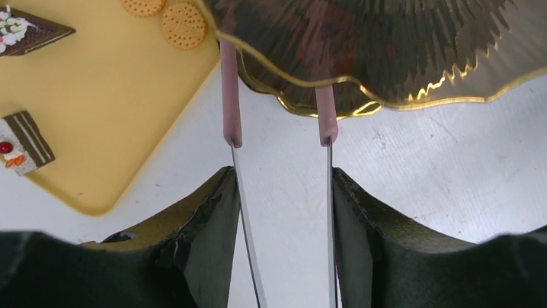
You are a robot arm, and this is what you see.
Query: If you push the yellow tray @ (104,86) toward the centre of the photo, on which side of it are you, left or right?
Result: Left.
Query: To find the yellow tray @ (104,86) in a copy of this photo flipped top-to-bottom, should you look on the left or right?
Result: Left.
